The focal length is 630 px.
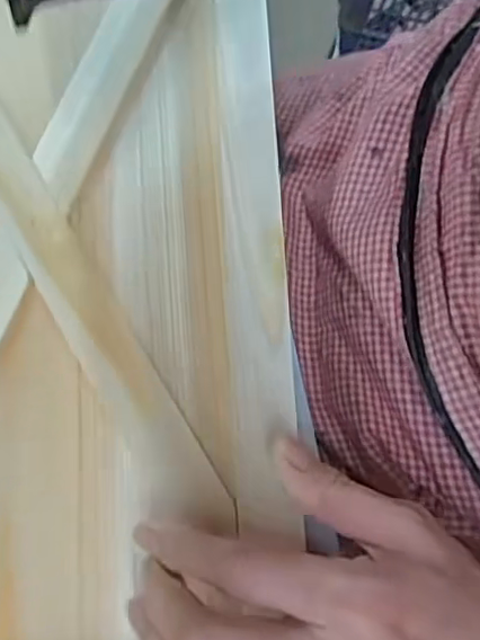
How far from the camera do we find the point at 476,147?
0.266m

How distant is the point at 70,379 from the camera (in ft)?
0.885

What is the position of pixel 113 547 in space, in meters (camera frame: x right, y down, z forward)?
(-0.052, 0.093, 0.248)

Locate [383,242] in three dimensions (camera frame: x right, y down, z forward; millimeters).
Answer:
(65, -34, 305)

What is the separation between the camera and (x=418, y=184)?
0.960ft

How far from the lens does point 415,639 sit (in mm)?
191

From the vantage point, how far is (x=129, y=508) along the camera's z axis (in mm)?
248

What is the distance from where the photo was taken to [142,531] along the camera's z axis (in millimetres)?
228

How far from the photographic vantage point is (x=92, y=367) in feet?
0.889

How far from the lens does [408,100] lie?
0.334 metres

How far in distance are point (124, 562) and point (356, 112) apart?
0.882 ft

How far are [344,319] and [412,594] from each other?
0.158 metres

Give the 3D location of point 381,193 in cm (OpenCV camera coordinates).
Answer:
(6.7, -6.0, 32.1)

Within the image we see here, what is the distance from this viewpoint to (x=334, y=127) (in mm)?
375

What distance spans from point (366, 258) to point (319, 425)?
87 mm
